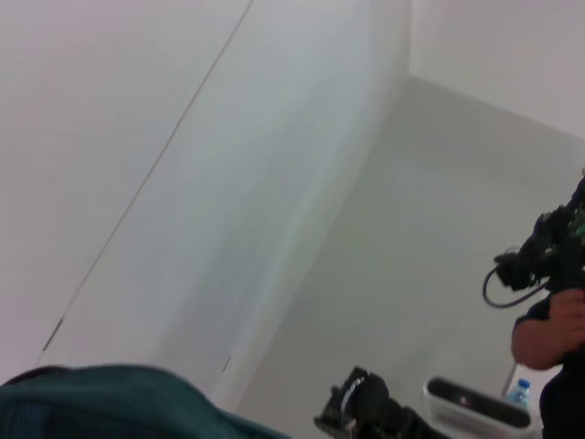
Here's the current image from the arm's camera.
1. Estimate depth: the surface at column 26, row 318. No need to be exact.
59 cm
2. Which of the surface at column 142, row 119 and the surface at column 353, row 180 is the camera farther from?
the surface at column 353, row 180
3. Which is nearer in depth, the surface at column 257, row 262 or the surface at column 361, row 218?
the surface at column 257, row 262
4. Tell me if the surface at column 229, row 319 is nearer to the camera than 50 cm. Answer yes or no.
no
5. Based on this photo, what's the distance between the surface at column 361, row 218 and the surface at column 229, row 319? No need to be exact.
59 cm
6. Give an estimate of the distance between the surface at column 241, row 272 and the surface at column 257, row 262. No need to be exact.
6 cm
